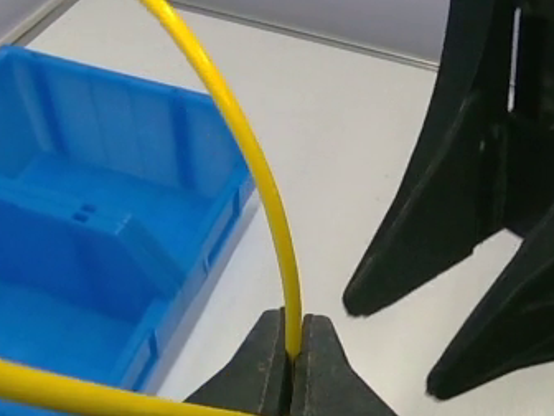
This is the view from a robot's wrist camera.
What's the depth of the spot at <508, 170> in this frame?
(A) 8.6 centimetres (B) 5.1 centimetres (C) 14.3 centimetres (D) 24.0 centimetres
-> (D)
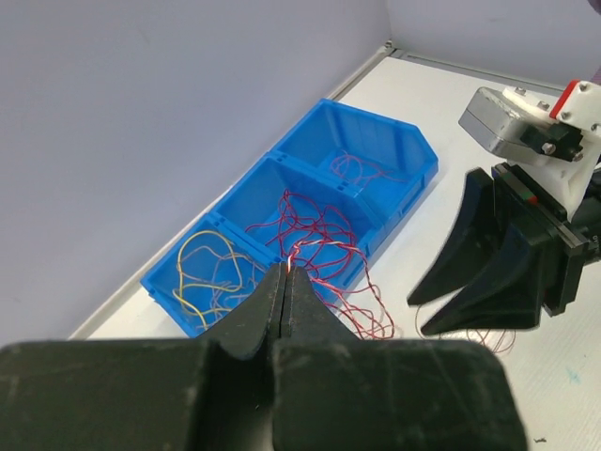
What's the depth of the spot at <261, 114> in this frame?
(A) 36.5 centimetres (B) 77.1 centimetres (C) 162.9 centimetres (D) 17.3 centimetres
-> (B)
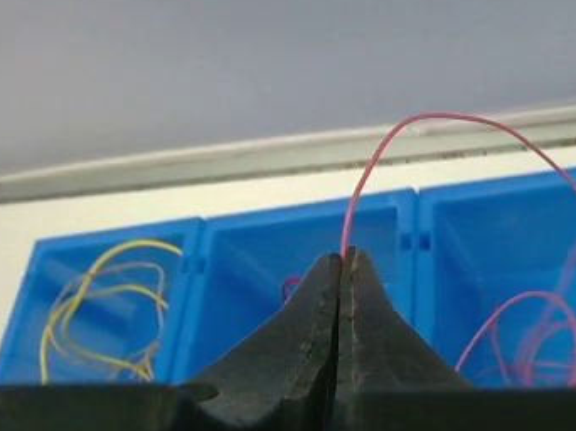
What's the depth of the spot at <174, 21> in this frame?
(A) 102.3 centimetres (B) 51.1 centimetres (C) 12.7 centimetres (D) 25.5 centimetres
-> (B)
